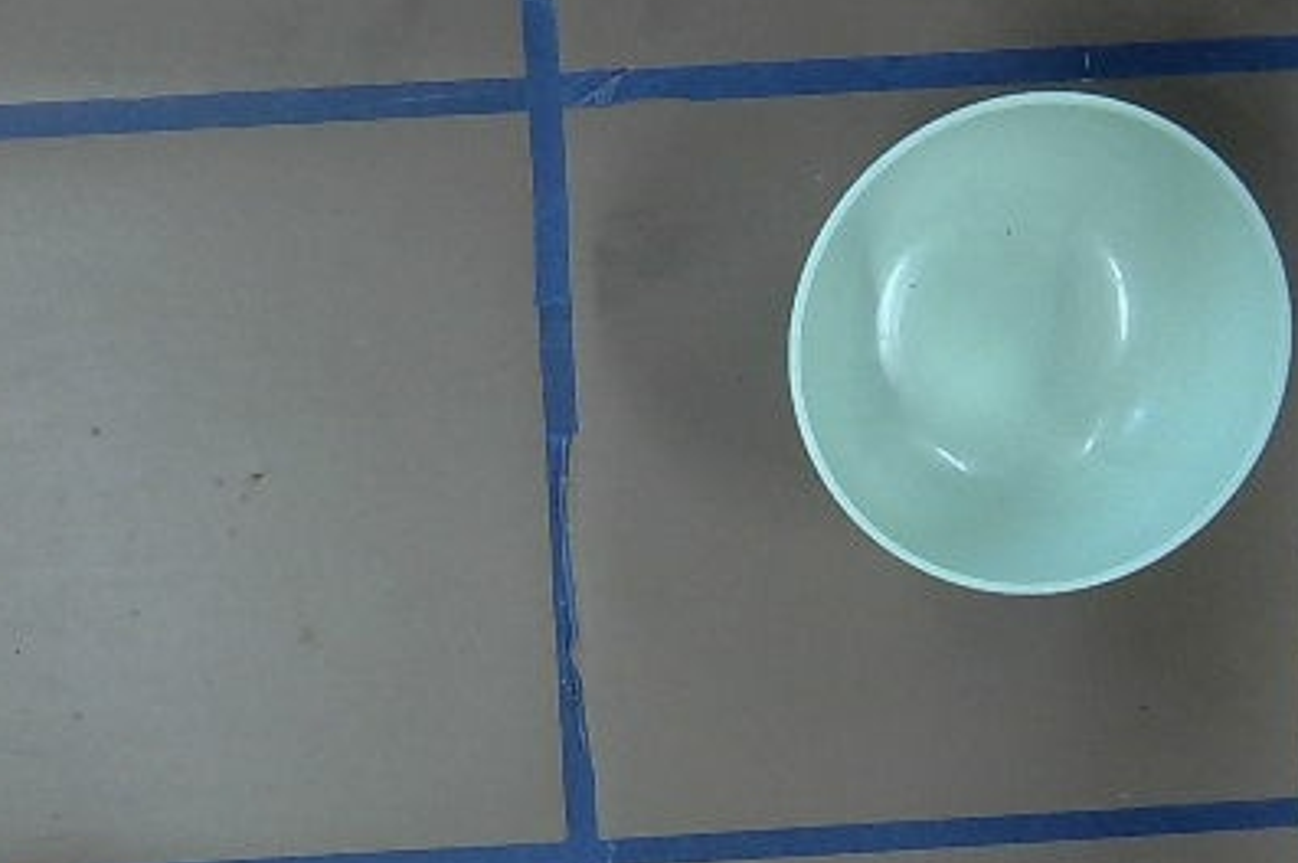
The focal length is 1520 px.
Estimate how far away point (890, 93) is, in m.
0.449
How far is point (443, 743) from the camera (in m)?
0.482
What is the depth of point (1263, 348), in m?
0.413
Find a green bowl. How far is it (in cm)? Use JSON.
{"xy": [1041, 318], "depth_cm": 45.7}
